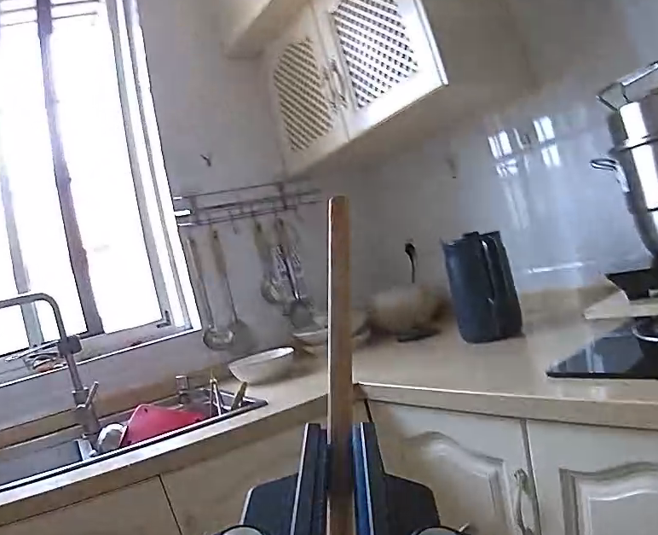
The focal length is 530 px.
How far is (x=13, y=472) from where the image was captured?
3.409ft

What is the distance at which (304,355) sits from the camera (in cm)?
153.4

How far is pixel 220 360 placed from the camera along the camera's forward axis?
58.09 inches

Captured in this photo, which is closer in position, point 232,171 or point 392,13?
point 392,13

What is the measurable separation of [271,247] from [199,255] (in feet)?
0.76

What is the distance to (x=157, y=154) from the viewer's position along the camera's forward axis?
1490mm

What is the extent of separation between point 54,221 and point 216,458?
37.00 inches

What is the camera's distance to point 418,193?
1640mm

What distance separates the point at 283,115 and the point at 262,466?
1.10 m

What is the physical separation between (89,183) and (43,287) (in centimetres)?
34.0

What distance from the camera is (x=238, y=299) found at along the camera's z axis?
1.54m

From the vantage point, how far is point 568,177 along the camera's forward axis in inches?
46.45

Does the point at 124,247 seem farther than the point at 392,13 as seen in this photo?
Yes

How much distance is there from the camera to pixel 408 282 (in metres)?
1.75

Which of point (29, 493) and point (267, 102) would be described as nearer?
point (29, 493)

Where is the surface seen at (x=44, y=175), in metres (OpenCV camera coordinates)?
(-0.852, -0.289, 1.398)

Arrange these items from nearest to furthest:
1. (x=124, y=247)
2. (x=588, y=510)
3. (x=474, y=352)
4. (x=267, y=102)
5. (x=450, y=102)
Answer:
(x=588, y=510)
(x=474, y=352)
(x=450, y=102)
(x=124, y=247)
(x=267, y=102)

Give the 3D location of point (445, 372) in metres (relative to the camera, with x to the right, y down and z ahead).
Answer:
(0.215, 0.192, 0.941)

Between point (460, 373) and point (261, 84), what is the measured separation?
1.20 m

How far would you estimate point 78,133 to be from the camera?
4.809ft

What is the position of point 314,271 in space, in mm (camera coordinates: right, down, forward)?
(-45, 13, 1666)

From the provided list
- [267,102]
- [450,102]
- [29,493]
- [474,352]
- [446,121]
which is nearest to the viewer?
[29,493]

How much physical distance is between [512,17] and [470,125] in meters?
0.34
